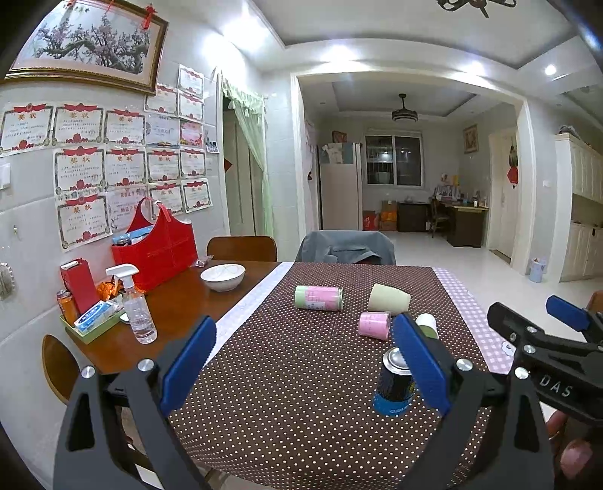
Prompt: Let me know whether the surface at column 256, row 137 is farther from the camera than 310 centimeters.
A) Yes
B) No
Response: B

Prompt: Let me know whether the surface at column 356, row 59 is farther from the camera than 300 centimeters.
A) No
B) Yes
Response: A

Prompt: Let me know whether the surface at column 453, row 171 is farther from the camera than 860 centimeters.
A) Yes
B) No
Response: B

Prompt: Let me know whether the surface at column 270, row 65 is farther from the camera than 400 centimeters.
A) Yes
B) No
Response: B

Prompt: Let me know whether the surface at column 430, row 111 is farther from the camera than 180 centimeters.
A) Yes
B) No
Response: A

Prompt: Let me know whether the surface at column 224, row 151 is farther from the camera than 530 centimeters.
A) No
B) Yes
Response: A

